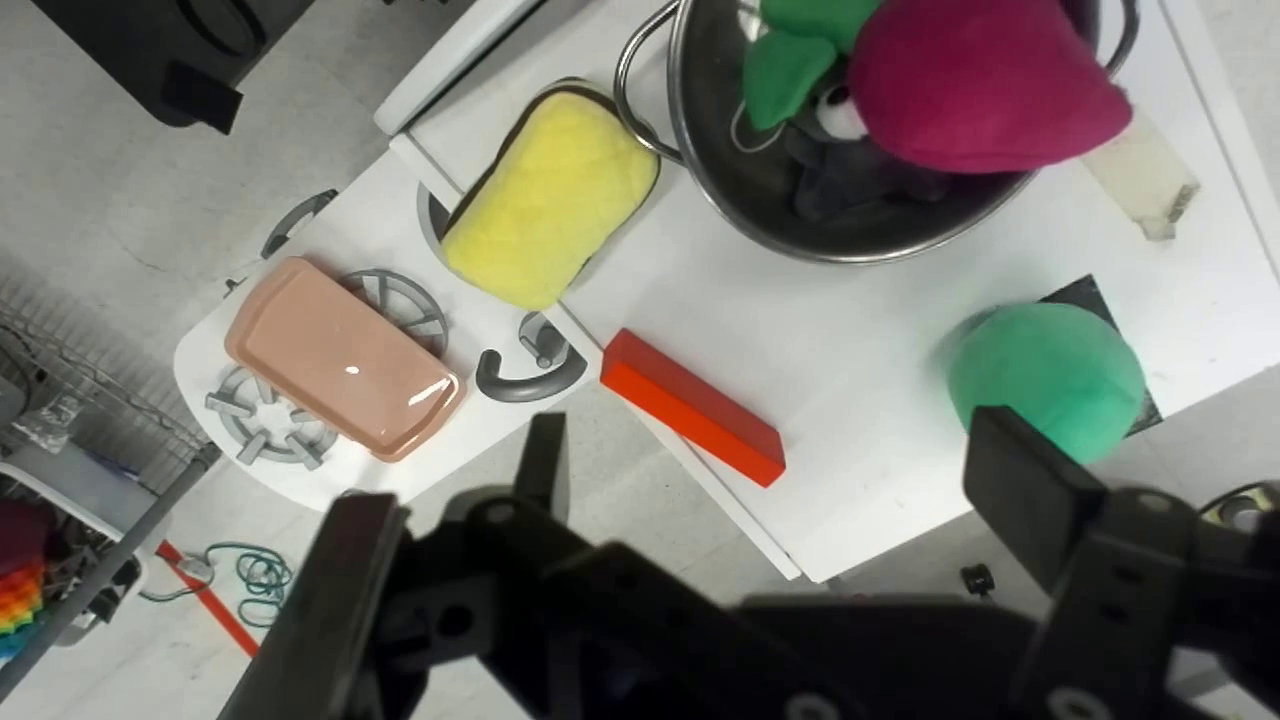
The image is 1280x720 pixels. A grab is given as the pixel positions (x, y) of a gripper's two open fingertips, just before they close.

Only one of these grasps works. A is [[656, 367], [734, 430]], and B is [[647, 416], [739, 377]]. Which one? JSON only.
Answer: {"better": "B", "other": "too_narrow"}

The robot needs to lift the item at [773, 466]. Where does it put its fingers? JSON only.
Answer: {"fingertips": [[657, 428], [736, 368]]}

